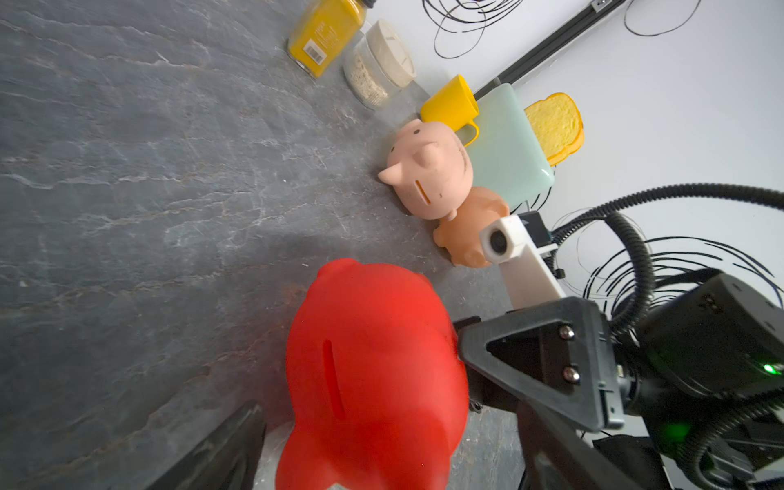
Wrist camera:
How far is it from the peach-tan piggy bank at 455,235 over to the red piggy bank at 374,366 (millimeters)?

289 millimeters

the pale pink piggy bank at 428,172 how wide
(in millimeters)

106 millimeters

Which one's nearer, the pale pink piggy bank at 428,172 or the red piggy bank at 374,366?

the red piggy bank

